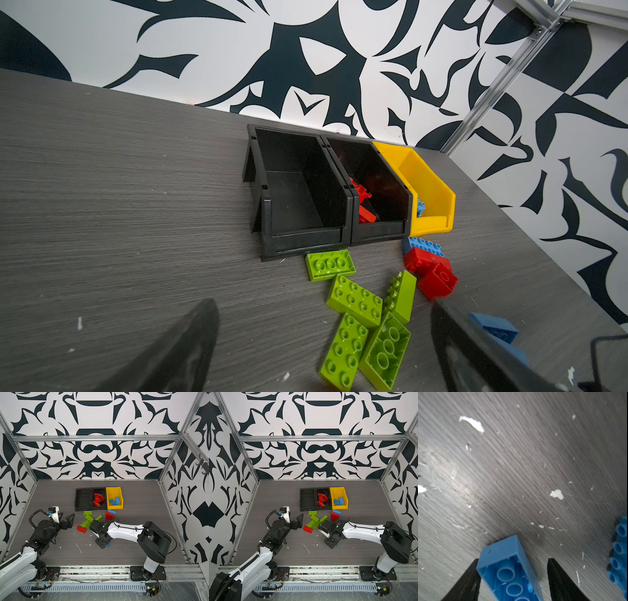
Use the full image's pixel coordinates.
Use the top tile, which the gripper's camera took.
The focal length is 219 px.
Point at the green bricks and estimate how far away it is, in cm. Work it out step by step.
Location: (355, 299)
Opposite edges: (330, 288), (381, 316)
Size in the image = √((381 − 330)² + (316 − 288)²) = 58 px
Physical size ≈ 6.7 cm
Distance from the camera = focal length × physical size / size in the image = 219 × 6.7 / 58 = 25.3 cm
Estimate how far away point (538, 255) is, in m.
0.541
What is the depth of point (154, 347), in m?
0.065
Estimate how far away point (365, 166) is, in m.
0.439
